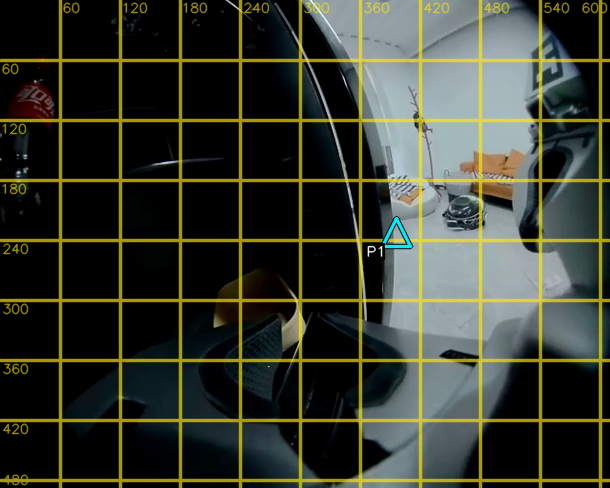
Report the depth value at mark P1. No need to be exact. About 1181mm.
